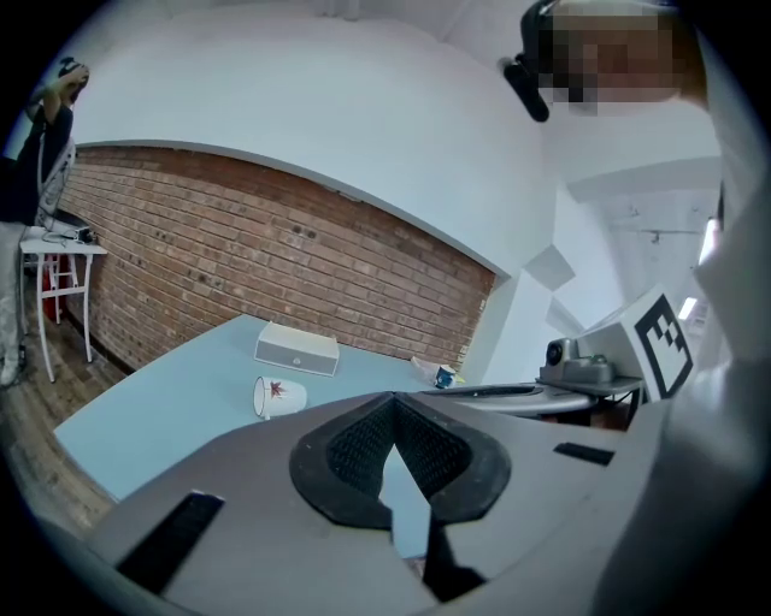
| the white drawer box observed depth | 45 cm |
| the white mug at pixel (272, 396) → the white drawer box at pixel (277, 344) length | 21 cm |
